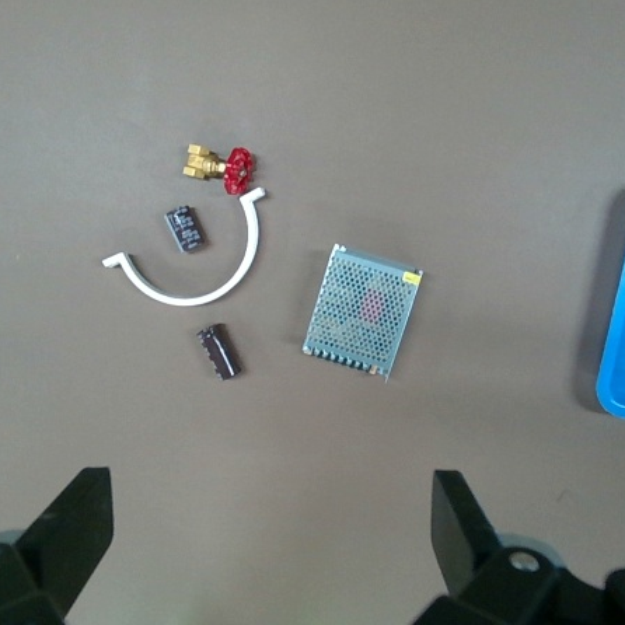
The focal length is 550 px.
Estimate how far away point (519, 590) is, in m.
0.096
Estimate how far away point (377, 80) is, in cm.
59.9
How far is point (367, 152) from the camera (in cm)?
60.9
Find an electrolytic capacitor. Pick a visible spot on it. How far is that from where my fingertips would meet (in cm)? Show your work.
Where the fingertips would meet: pixel (271, 499), depth: about 16.4 cm
Electrolytic capacitor: pixel (219, 351), depth: about 62.0 cm
Ahead = object depth - fingertip depth = 62.0 - 16.4 = 45.6 cm
Right of the fingertips: about -8.8 cm
Down from the fingertips: about 0.2 cm
Total distance = sqrt(ahead^2 + right^2 + down^2) = sqrt(45.6^2 + (-8.8)^2 + 0.2^2) = 46.4 cm
